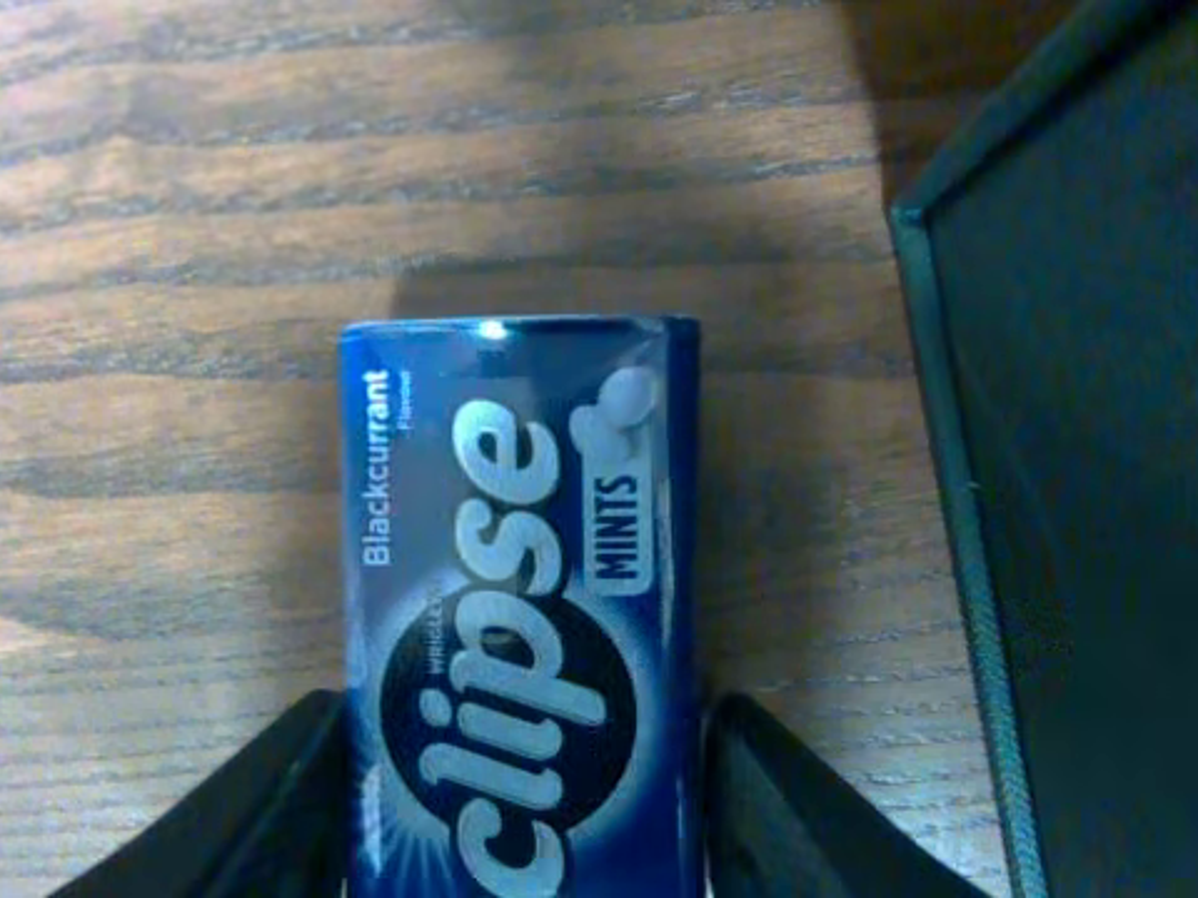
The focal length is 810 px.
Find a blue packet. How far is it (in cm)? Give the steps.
Location: (520, 420)
Edges: (347, 609), (689, 606)
Span in the image = sqrt((689 - 347)^2 + (609 - 606)^2) = 342 px
Physical span ≈ 3.5 cm
Depth = focal length * physical span / span in the image = 810 * 3.5 / 342 = 8.3 cm
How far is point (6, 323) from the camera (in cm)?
11.5
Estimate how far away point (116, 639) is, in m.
0.112
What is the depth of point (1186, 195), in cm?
5.5
